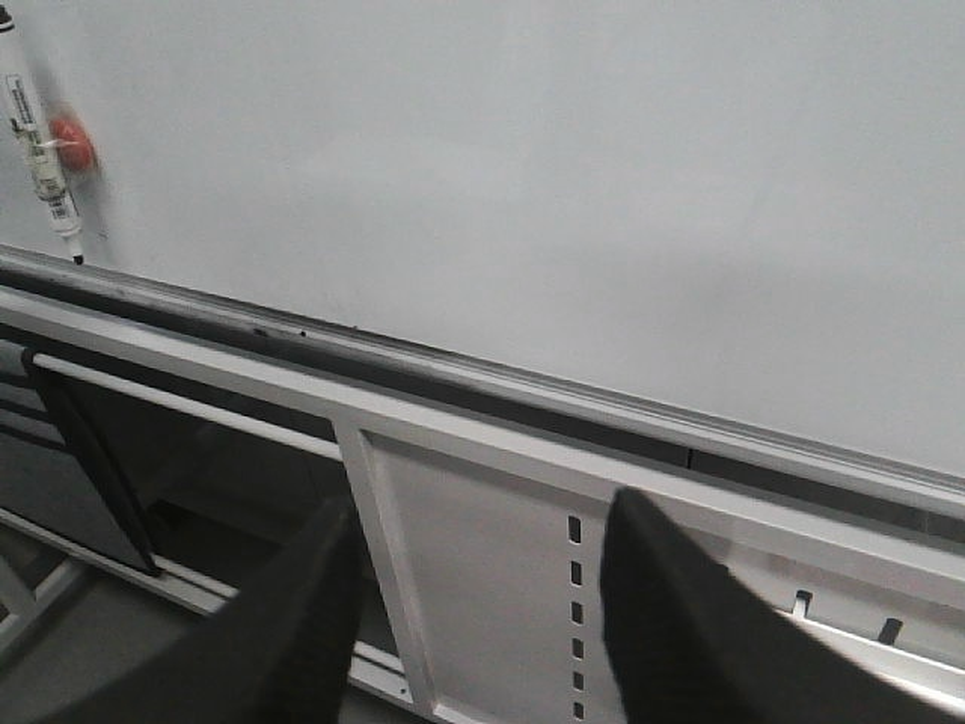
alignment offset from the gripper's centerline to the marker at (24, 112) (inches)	left: 9.0; up: 2.0
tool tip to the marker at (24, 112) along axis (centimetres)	29.6
